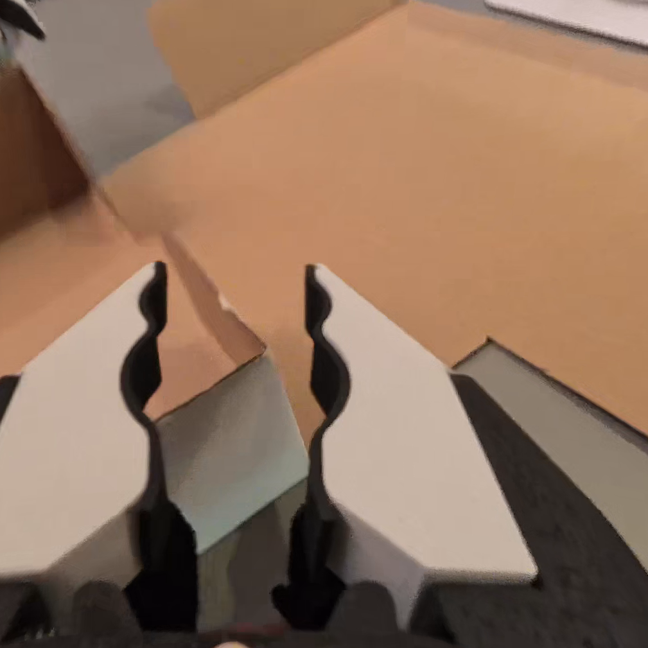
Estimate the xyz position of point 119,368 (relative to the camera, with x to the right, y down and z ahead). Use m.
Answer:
(-0.038, 0.008, 0.090)

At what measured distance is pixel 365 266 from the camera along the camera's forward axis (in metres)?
0.30

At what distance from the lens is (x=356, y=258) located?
30.6cm

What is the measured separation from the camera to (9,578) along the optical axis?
0.186 feet

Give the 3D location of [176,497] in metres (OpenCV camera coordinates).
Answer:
(-0.053, 0.061, 0.176)

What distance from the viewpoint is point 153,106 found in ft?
1.53

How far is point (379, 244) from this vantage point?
31.0 cm

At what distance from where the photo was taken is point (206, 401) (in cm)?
15.0

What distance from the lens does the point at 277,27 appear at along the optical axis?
445 millimetres

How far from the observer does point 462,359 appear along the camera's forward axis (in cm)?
25.6

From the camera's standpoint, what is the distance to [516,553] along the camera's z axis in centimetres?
6.9

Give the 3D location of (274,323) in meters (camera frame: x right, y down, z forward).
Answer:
(-0.030, -0.001, 0.284)

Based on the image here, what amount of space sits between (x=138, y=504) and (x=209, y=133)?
1.306 feet
